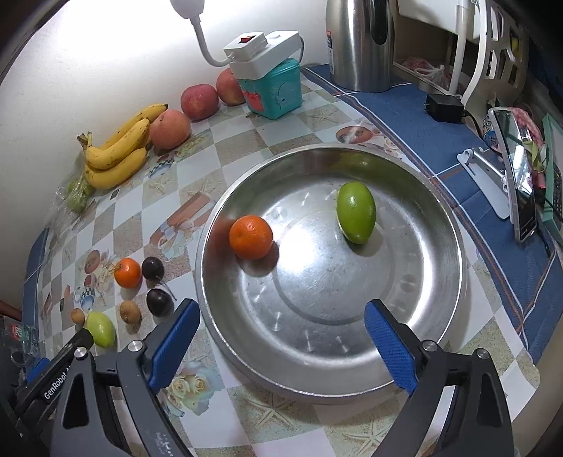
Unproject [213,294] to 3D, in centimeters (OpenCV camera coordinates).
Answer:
(-5.5, 4.3, 16.6)

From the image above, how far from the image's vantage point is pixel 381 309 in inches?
3.72

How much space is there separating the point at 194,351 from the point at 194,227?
133mm

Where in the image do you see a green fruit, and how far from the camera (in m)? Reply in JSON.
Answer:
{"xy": [355, 212], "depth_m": 0.168}

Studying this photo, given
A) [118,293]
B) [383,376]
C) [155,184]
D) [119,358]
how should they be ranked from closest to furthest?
1. [119,358]
2. [383,376]
3. [118,293]
4. [155,184]

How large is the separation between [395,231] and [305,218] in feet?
0.292

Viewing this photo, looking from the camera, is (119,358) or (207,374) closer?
(119,358)

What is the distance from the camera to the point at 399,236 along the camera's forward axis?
0.597 feet

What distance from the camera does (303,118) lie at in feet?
0.916

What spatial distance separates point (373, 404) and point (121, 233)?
14.12 inches

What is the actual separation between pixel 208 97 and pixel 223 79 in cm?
4.4

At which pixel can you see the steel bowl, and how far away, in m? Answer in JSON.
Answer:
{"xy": [454, 267], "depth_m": 0.135}

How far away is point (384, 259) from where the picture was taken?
0.176m

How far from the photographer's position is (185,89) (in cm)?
32.6

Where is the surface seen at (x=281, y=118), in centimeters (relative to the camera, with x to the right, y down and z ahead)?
(0.2, -18.6, 28.9)

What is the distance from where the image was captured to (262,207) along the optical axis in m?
0.216

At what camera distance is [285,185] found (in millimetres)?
219

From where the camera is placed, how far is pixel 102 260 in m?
0.242
